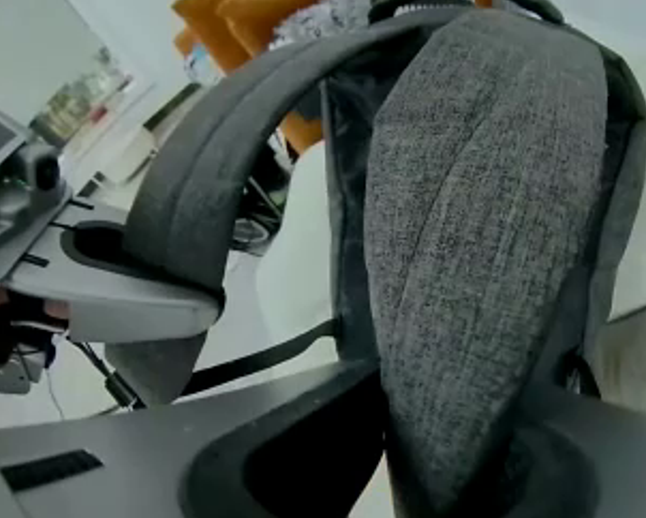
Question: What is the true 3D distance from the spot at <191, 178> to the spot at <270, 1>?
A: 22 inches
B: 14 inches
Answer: A

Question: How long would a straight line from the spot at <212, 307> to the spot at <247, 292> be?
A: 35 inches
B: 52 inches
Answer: A

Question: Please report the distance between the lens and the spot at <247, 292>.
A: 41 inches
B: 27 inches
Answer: A

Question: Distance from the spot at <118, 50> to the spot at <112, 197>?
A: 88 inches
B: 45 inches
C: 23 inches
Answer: B

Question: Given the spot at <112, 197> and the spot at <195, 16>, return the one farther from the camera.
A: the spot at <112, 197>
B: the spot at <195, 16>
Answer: A

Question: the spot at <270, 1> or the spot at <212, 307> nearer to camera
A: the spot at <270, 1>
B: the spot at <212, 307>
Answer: B

